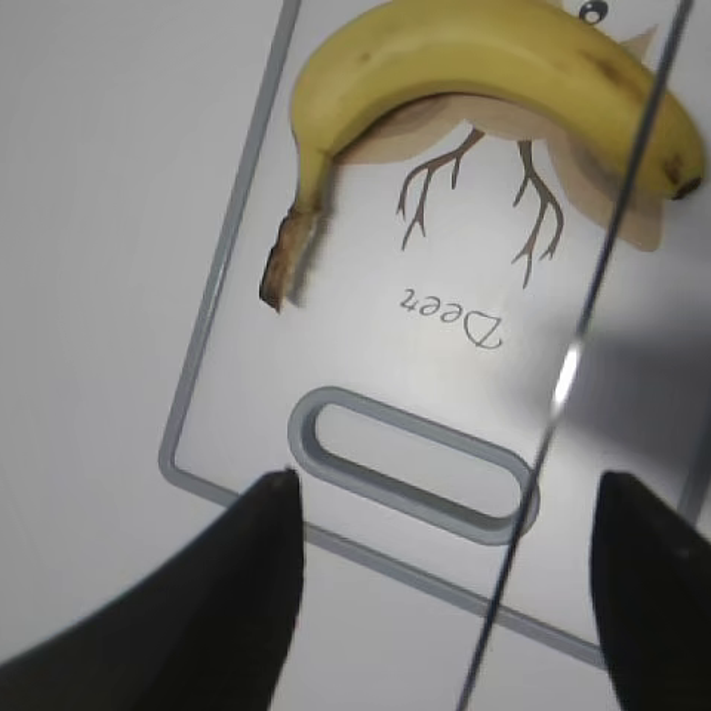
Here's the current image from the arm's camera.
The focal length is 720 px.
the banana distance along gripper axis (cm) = 17.8
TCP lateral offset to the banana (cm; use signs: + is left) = -3.0
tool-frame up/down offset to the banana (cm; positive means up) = 7.5
